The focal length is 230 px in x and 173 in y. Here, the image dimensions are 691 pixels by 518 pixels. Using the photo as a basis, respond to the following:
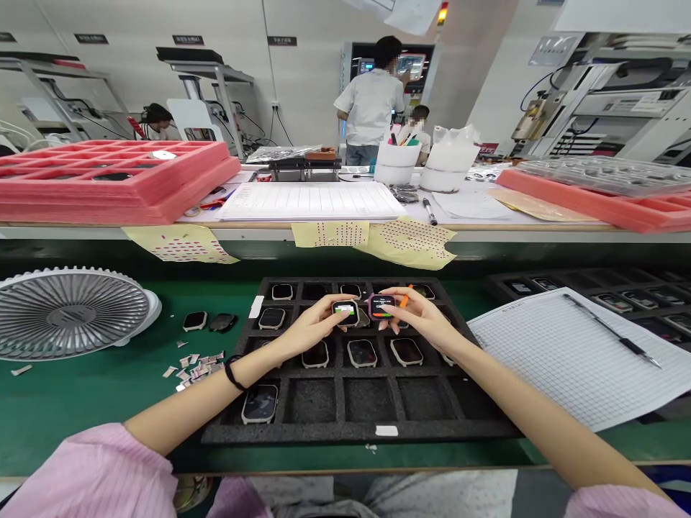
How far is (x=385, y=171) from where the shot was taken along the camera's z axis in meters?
0.52

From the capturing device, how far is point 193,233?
0.36 metres

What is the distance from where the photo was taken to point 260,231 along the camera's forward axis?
0.37m

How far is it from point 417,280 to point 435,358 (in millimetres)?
197

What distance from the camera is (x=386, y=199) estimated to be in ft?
1.43

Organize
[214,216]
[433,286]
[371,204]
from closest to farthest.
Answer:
[214,216], [371,204], [433,286]

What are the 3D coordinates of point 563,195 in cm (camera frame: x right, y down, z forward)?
(41.8, -16.2, 46.6)

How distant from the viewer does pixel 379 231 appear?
382 millimetres

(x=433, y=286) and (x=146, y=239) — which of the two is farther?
(x=433, y=286)

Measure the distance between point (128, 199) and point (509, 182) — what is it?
72.8cm

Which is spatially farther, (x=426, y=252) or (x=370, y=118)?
(x=370, y=118)

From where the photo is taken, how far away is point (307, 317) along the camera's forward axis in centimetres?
30.7

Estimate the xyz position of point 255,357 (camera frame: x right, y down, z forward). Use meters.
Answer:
(-0.107, 0.156, 0.267)

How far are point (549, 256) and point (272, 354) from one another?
172.2cm

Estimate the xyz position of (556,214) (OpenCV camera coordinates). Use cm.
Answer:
(36.7, -10.2, 42.1)

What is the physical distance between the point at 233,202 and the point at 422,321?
0.39m

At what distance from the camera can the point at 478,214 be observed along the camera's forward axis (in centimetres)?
40.4

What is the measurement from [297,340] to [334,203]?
29.6 centimetres

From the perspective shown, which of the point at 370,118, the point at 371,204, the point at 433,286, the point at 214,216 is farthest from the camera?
the point at 370,118

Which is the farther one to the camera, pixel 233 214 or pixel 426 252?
pixel 426 252

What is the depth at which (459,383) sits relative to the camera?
305 mm

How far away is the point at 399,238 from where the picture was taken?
39.7cm

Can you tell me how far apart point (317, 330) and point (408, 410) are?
0.17 metres
